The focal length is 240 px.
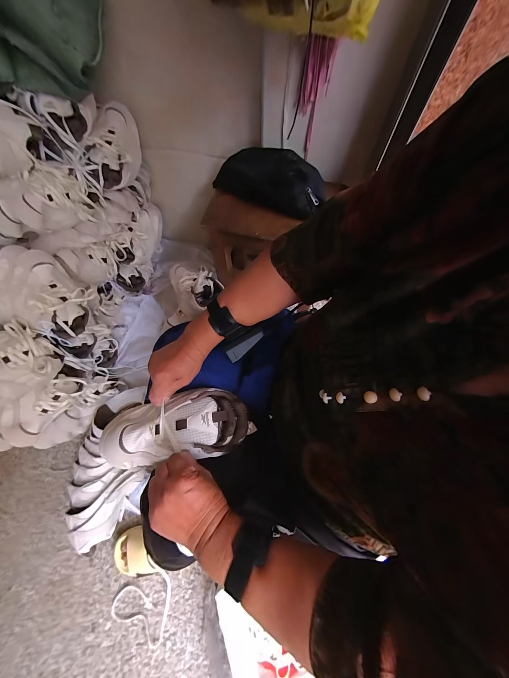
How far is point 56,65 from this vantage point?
18.14 inches

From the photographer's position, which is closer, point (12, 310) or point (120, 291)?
point (12, 310)

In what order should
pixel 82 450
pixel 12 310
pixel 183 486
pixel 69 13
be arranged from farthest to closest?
pixel 82 450 → pixel 12 310 → pixel 69 13 → pixel 183 486

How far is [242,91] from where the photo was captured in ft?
1.984

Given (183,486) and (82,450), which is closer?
(183,486)

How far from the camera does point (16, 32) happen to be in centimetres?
42.7

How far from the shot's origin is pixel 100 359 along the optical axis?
0.798m

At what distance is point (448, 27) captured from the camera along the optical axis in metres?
0.331

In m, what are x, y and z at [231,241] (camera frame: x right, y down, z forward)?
(-0.057, -0.241, 0.601)

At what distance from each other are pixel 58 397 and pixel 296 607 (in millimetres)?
703

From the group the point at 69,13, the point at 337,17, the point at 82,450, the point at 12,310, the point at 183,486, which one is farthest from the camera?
the point at 82,450

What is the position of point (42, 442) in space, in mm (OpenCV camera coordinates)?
(-584, 286, 671)

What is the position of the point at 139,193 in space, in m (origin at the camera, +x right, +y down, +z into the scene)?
(-0.367, -0.463, 0.776)

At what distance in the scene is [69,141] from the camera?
57.1cm

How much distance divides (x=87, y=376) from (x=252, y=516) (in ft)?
2.258

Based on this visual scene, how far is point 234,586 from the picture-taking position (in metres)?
0.255

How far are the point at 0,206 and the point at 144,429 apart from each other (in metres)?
0.588

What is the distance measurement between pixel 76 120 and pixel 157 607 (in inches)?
48.00

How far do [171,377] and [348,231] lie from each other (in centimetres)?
29.8

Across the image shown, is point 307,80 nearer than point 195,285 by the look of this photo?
Yes

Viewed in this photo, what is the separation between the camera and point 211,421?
383mm

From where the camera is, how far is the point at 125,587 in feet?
2.114

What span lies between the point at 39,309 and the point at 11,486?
0.600m
